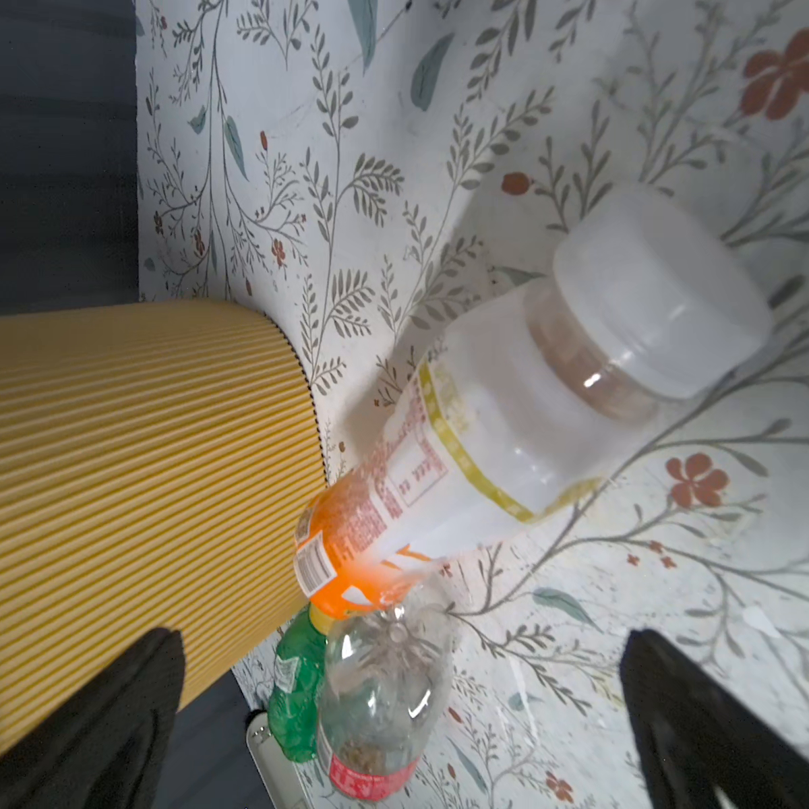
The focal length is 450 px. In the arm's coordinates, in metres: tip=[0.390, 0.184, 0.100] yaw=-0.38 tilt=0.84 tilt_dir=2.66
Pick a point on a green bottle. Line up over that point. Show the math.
Green bottle: pixel (298, 652)
Where the gripper would land: (595, 485)
Offset right in the image ≈ -0.154 m
Offset up in the image ≈ -0.178 m
Image right, in the arm's axes = (cos(yaw), sin(yaw)) = (cos(-0.38), sin(-0.38)) = (0.929, -0.371)
Image up, in the arm's axes = (-sin(yaw), cos(yaw)) = (0.371, 0.929)
Move = offset right × image right + offset up × image up = -0.154 × (0.929, -0.371) + (-0.178) × (0.371, 0.929) = (-0.209, -0.108) m
New position = tip + move = (0.390, 0.184) + (-0.209, -0.108) = (0.181, 0.076) m
Length of the move = √((-0.209)² + (-0.108)²) = 0.235 m
Lined up to begin with (within 0.02 m)? 0.235 ≥ 0.02, so no
